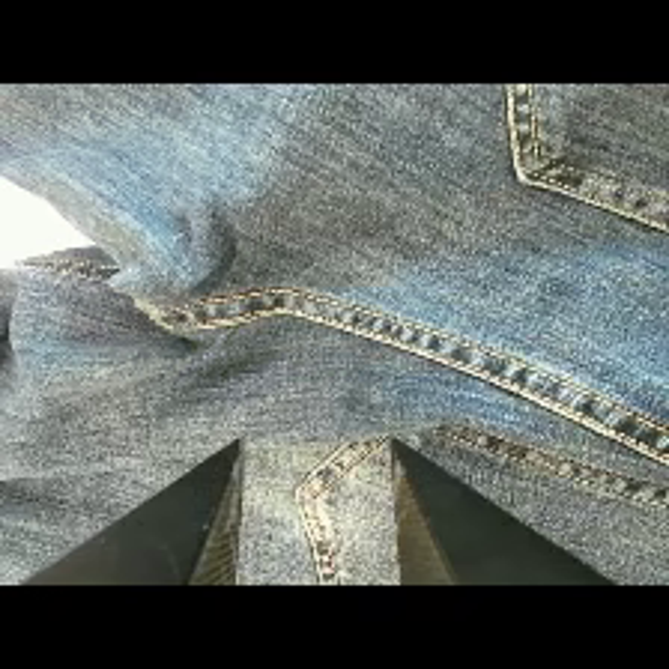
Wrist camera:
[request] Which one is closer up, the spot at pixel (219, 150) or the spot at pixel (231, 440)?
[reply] The spot at pixel (219, 150) is in front.
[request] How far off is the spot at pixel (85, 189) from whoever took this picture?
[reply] That's 266 mm.
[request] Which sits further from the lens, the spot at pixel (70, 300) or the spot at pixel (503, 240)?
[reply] The spot at pixel (70, 300) sits farther back.
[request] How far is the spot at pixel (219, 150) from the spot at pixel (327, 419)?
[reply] I get 106 mm.
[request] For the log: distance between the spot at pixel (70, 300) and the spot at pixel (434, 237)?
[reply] About 154 mm.
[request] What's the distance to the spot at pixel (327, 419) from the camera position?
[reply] About 260 mm from the camera.
